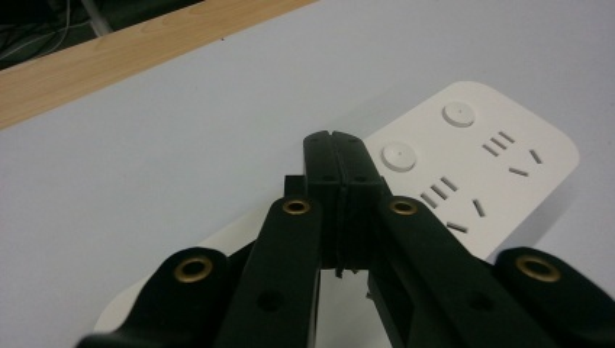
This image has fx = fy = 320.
point <151, 144> or the strip located at <470, 166> farther away: Point <151, 144>
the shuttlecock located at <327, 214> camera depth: Not visible
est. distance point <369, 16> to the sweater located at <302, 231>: No sweater in view
